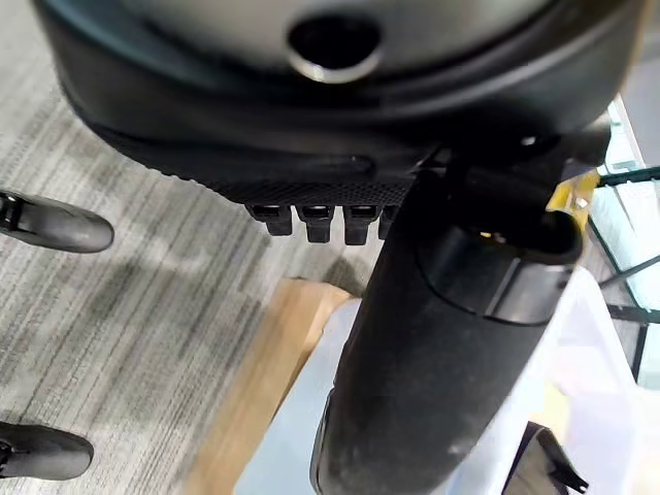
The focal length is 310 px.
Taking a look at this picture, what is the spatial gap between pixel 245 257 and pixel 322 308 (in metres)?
0.18

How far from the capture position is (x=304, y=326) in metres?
0.49

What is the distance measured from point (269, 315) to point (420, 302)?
544 millimetres

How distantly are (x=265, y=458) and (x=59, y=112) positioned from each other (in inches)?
21.70

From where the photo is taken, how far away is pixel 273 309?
57.9 cm

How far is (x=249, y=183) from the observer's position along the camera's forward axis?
89 millimetres

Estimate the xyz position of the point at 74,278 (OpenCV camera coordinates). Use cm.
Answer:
(-38.6, 2.6, 44.3)

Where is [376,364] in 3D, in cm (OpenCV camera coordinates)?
(0.7, 2.4, 7.2)

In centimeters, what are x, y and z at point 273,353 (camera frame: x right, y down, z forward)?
(-11.9, 15.5, 51.9)

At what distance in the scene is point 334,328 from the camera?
0.45 meters

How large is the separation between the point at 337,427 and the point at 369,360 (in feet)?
0.08

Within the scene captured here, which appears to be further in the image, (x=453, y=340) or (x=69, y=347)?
(x=69, y=347)

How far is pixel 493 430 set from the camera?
0.710 ft

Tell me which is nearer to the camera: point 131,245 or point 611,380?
point 611,380

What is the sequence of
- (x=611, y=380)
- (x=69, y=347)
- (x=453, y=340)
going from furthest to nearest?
1. (x=69, y=347)
2. (x=611, y=380)
3. (x=453, y=340)

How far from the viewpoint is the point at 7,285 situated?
40.4cm

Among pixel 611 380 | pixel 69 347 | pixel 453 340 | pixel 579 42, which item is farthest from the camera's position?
pixel 69 347

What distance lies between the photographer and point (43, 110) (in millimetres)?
413

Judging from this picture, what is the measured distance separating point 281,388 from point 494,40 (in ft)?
1.62

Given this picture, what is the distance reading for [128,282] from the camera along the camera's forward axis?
47.5 centimetres

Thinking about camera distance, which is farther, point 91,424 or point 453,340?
point 91,424

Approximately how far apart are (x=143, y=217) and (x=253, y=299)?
0.22m

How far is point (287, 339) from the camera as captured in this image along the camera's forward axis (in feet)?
1.68
